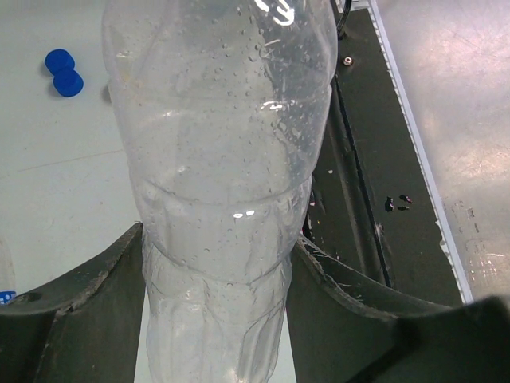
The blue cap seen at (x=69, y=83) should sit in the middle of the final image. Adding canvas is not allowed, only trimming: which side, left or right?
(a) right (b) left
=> a
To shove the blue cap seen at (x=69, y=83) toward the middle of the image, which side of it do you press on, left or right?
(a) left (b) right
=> a
